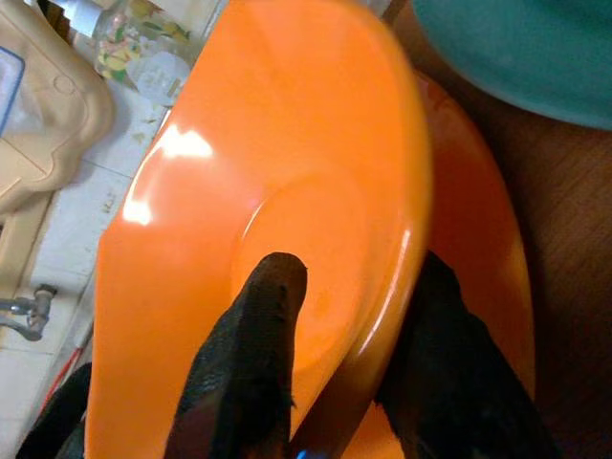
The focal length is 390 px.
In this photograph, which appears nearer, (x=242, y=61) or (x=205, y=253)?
(x=242, y=61)

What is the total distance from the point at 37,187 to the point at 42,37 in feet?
0.61

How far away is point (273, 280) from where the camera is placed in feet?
0.25

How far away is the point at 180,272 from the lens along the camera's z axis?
0.23m

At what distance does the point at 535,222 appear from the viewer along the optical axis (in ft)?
0.35

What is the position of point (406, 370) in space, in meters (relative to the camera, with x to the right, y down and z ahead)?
(0.016, 0.023, 0.061)

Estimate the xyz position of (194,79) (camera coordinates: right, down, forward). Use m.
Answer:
(-0.058, -0.077, 0.202)

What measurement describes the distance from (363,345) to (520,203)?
74mm

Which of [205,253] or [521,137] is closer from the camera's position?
[521,137]

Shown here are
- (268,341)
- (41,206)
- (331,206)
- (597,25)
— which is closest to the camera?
(268,341)

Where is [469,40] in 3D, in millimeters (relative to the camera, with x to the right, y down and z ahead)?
(49, -56, 115)

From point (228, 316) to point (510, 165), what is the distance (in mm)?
94

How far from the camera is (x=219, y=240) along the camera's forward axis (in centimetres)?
23.1

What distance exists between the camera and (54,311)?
626mm

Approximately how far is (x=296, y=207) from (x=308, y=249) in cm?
2.7

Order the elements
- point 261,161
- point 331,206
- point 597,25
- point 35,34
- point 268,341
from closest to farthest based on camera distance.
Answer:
1. point 268,341
2. point 597,25
3. point 331,206
4. point 261,161
5. point 35,34

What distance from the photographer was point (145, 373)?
0.20 meters

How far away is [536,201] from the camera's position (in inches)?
4.22

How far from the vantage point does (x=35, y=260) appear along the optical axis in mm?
575

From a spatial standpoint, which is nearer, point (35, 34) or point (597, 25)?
point (597, 25)

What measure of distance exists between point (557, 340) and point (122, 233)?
22.3 centimetres

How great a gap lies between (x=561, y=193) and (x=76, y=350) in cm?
71.7

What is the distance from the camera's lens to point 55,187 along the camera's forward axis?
1.671ft
